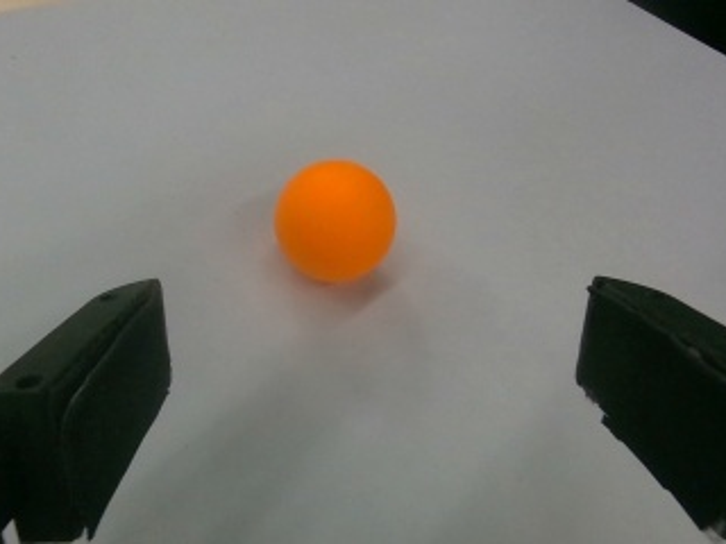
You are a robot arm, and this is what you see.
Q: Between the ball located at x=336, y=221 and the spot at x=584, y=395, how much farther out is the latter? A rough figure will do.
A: 24 mm
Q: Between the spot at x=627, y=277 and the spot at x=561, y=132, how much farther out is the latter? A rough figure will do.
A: 53 mm
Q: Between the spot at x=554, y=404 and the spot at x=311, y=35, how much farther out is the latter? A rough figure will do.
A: 101 mm
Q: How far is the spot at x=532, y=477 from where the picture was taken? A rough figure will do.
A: 150 mm
